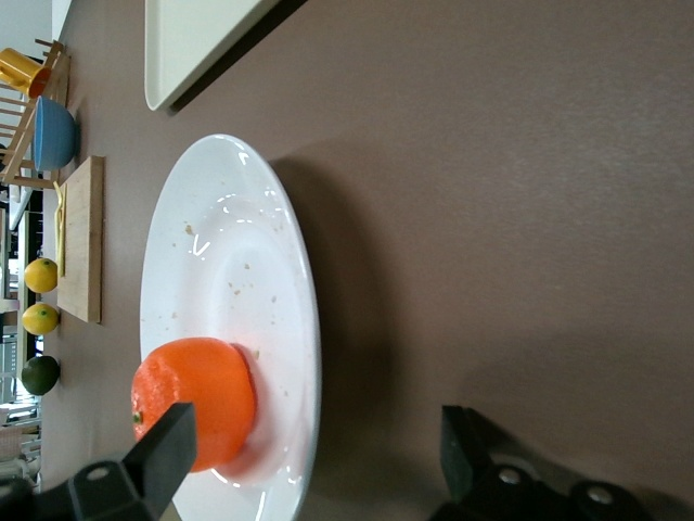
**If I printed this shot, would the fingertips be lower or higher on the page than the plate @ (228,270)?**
lower

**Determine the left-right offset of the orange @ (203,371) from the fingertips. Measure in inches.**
2.7 in left

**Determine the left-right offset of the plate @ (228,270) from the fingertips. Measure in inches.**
2.7 in left

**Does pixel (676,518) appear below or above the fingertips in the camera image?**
below

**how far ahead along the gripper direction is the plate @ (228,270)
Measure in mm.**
~117 mm

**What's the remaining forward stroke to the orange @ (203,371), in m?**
~0.064 m

